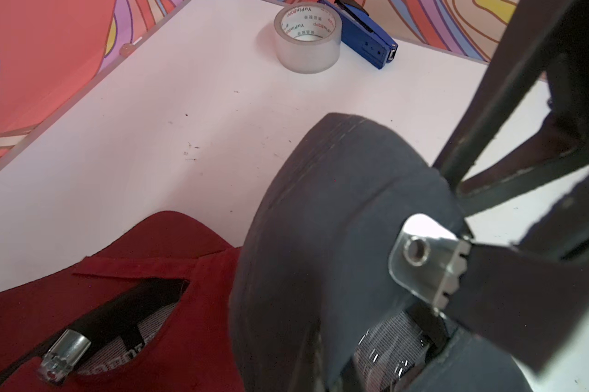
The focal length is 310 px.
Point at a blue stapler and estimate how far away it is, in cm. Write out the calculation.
Location: (361, 32)
Edge pixels: (333, 4), (389, 62)
Span in the image = sqrt((389 - 333)^2 + (62 - 4)^2) = 81 px
Physical span: about 12.5 cm
Distance from the camera = focal length * physical span / span in the image = 310 * 12.5 / 81 = 47.8 cm
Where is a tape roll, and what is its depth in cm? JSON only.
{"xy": [307, 35], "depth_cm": 46.4}
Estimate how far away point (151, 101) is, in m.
0.414
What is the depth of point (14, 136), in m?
0.392
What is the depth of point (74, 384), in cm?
19.7
